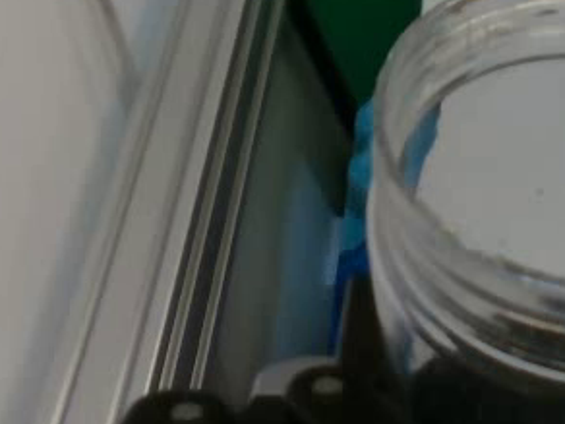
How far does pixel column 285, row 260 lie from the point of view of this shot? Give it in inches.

39.6in

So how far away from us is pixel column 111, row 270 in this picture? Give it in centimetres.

62.5cm

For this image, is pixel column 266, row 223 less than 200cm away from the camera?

yes

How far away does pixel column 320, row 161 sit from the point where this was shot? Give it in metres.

1.122m

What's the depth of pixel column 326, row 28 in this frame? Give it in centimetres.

92.8cm

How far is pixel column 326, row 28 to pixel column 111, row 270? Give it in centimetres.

37.2cm

